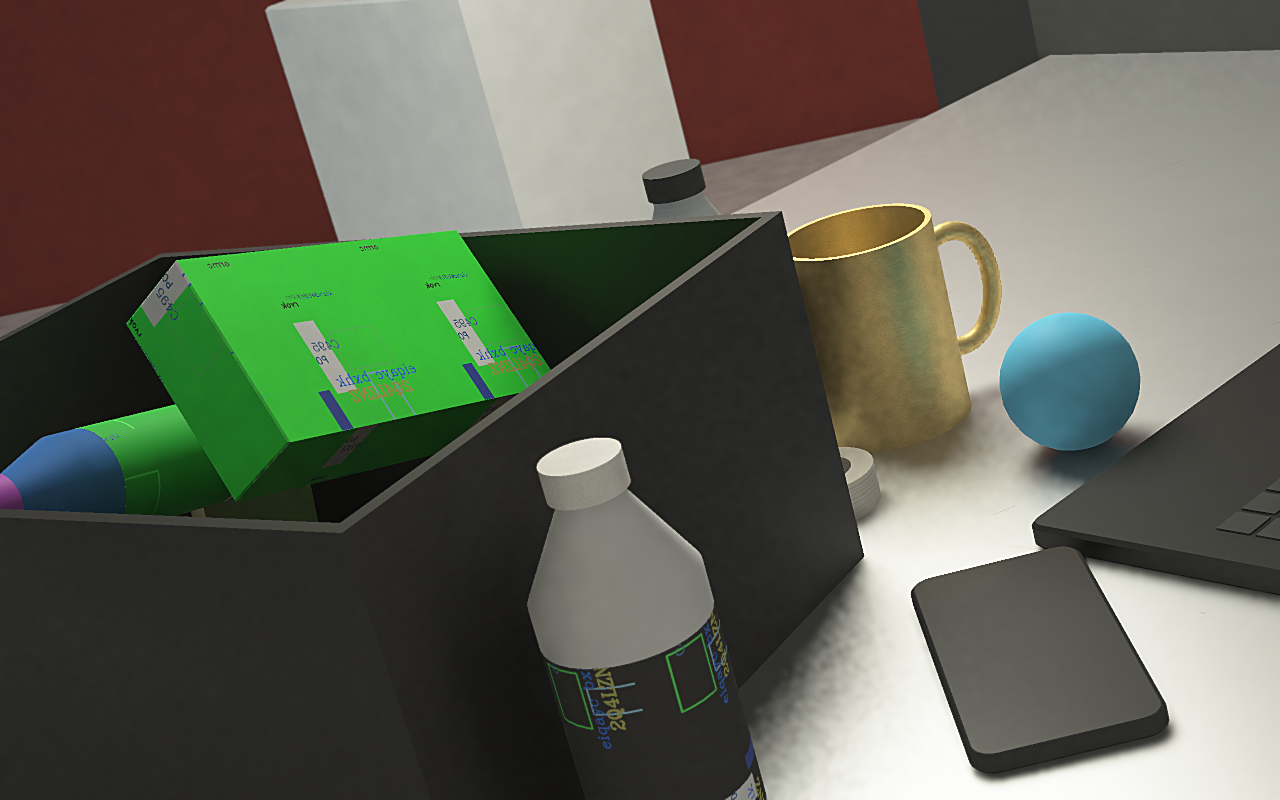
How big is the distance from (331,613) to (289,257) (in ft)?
0.782

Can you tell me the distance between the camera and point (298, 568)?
689 mm

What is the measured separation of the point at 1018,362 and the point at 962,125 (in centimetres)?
67.4

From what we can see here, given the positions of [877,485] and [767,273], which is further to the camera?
[877,485]

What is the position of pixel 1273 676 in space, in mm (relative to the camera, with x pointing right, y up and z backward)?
(237, -103, -766)

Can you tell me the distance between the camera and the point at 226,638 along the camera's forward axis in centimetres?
72.8

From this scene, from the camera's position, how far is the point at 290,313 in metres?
0.859

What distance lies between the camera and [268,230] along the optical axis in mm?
4715

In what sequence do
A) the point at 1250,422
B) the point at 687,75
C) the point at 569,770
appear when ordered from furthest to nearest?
the point at 687,75 → the point at 1250,422 → the point at 569,770

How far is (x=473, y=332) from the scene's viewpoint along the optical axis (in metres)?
0.935

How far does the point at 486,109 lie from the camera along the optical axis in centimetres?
253.5

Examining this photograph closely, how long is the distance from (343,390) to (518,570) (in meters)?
0.149

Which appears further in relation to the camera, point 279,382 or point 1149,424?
point 1149,424

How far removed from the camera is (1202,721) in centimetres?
75.0

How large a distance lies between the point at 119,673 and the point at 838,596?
1.047 ft

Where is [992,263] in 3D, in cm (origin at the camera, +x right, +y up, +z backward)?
(18.7, 7.2, -108.6)

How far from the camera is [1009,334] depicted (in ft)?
3.821

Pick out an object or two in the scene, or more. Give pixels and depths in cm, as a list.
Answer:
- mug (890, 321): 103.0 cm
- bottle (634, 642): 69.3 cm
